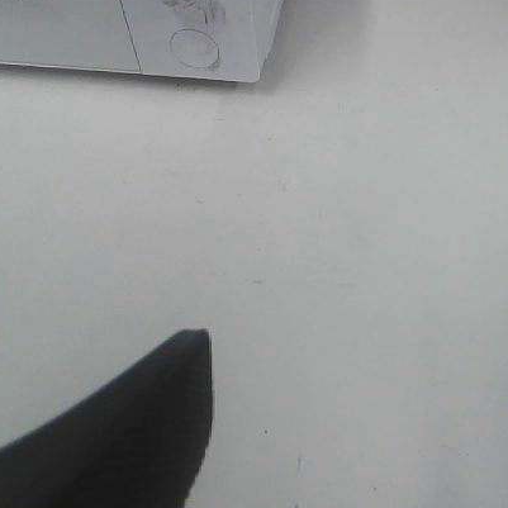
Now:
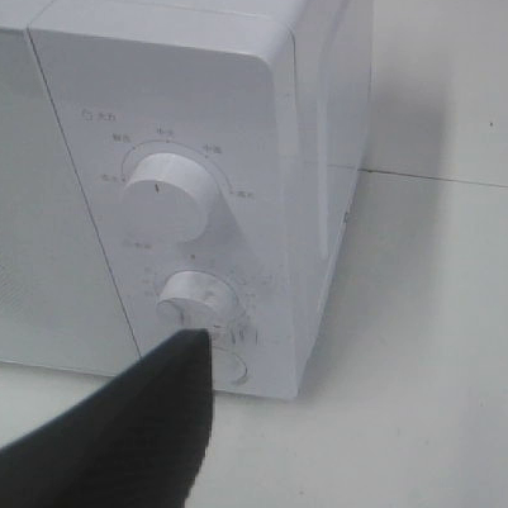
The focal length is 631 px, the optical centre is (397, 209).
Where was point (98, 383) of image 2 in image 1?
[100, 85]
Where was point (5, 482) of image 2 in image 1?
on the gripper
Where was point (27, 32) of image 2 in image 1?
out of view
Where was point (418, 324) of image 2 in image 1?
[352, 48]
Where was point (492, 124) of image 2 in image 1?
out of view
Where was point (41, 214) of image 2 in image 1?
out of view
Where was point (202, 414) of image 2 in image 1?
on the gripper
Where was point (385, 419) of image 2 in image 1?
[329, 102]
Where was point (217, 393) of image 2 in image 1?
[196, 90]
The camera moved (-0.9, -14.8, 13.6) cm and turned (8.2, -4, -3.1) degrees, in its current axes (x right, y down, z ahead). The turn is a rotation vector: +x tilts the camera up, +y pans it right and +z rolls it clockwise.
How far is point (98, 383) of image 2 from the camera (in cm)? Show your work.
In image 1: (100, 85)
Lens distortion: small
Corrected for the turn = (100, 85) rotated by (-8.2, 4, 3.1) degrees = (162, 165)
Disparity in y = 165 - 383 = -218 px
Pixels from centre = 165 - 209 = -44 px
Depth = (focal length * move down - pixels from centre * move ahead) / disparity = (631 * (-14.8) - (-44) * 13.6) / (-218) = (-9338.8 - (-598.4)) / (-218) = -8740.4 / (-218) = 40.1 cm
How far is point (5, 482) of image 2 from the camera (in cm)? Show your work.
In image 1: it moves with the camera, so can't triangulate
Estimated depth ~ 6.9 cm
